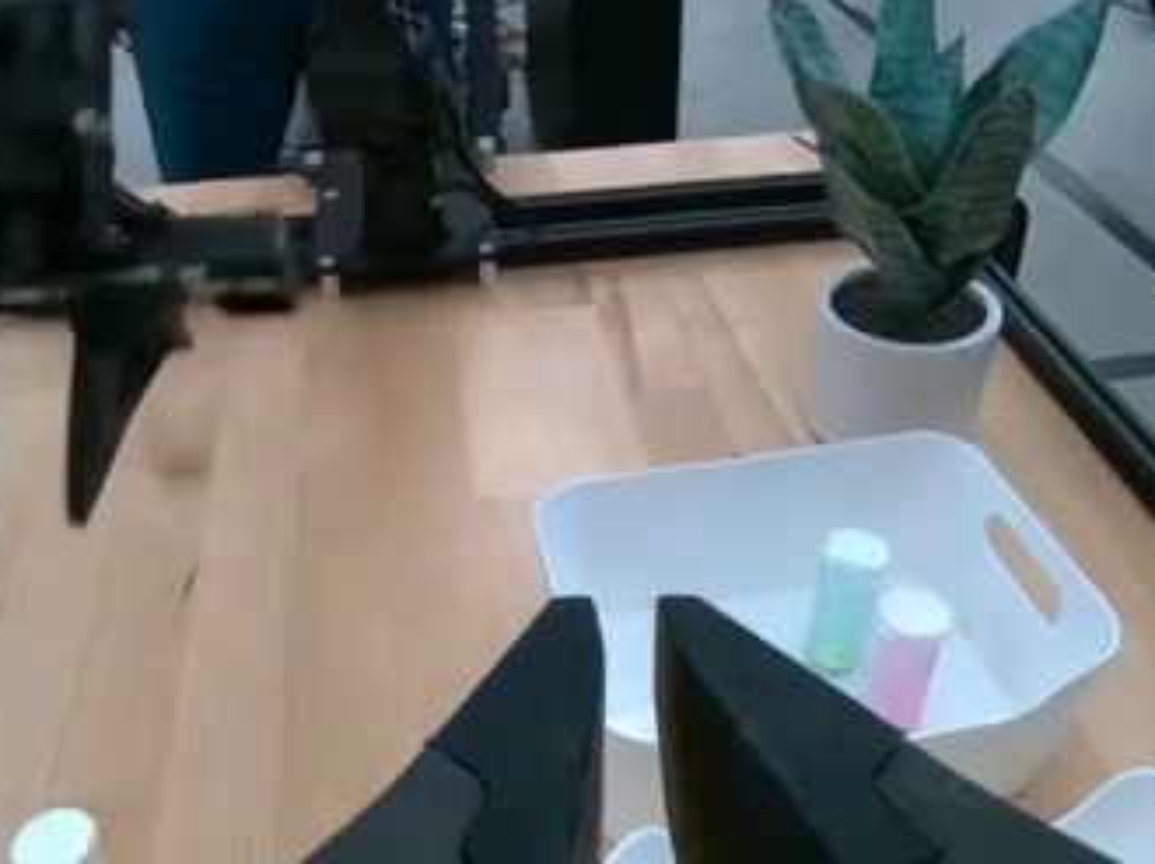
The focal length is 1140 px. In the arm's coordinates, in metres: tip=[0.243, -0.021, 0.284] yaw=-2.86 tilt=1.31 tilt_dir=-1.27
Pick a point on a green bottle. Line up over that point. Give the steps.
Green bottle: pixel (848, 596)
Where the gripper would land: below the picture
Gap right in the picture ~ 0.107 m
Gap up in the picture ~ 0.261 m
Picture right, in the arm's axes = (cos(yaw), sin(yaw)) = (cos(-2.86), sin(-2.86)) = (-0.961, -0.278)
Picture up, in the arm's axes = (-sin(yaw), cos(yaw)) = (0.278, -0.961)
Move = gap right * picture right + gap up * picture up = 0.107 * (-0.961, -0.278) + 0.261 * (0.278, -0.961) = (-0.030, -0.281) m
Target = tip + move = (0.243, -0.021) + (-0.030, -0.281) = (0.213, -0.302) m
Length of the move = sqrt((-0.030)**2 + (-0.281)**2) = 0.283 m
Lined up before the move (within 0.02 m)? 0.283 >= 0.02, so no
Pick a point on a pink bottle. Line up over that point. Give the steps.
Pink bottle: pixel (911, 659)
Where the gripper would land: below the picture
Gap right in the picture ~ 0.124 m
Gap up in the picture ~ 0.227 m
Picture right, in the arm's axes = (cos(yaw), sin(yaw)) = (cos(-2.86), sin(-2.86)) = (-0.961, -0.278)
Picture up, in the arm's axes = (-sin(yaw), cos(yaw)) = (0.278, -0.961)
Move = gap right * picture right + gap up * picture up = 0.124 * (-0.961, -0.278) + 0.227 * (0.278, -0.961) = (-0.056, -0.253) m
Target = tip + move = (0.243, -0.021) + (-0.056, -0.253) = (0.187, -0.274) m
Length of the move = sqrt((-0.056)**2 + (-0.253)**2) = 0.259 m
Lined up before the move (within 0.02 m)? 0.259 >= 0.02, so no
